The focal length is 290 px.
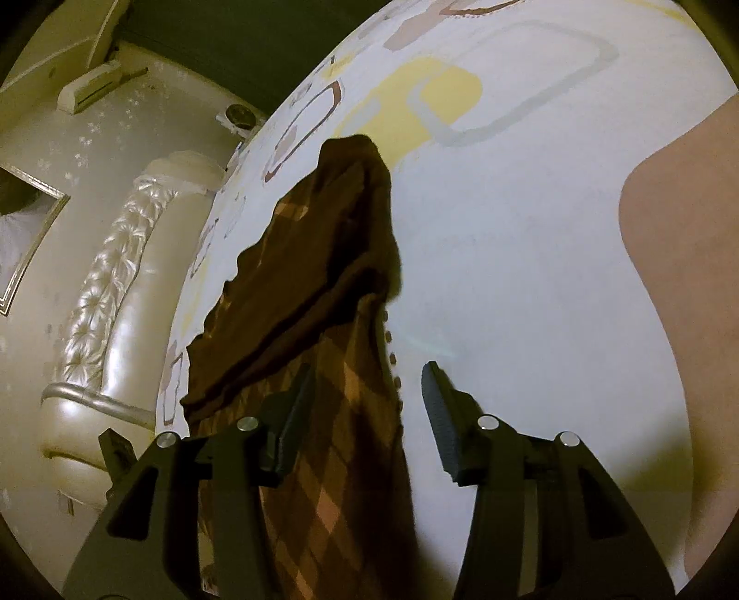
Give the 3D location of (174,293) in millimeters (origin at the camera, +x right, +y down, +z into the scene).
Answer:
(-837, -10, 1028)

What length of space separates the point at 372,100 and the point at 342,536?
41.8 centimetres

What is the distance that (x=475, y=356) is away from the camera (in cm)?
11.1

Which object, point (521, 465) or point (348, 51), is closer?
point (521, 465)

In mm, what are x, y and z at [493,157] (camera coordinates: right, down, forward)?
(70, -78, 134)

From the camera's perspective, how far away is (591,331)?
0.08 m

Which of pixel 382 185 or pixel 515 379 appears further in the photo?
pixel 382 185

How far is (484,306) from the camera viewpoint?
116 millimetres

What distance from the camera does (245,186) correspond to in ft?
2.45

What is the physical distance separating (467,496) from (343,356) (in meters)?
0.10

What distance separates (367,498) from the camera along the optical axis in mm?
110

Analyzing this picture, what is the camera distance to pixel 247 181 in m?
0.75

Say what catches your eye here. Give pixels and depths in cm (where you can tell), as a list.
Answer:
- cream tufted headboard [106, 295]
- brown garment [331, 285]: 16.6 cm
- wall air conditioner [93, 86]

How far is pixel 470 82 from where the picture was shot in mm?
170

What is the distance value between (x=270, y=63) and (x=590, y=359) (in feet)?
8.81

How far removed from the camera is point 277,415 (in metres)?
0.08

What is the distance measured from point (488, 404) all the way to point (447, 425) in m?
0.03

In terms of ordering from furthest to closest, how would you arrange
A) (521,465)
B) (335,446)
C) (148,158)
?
(148,158) > (335,446) > (521,465)
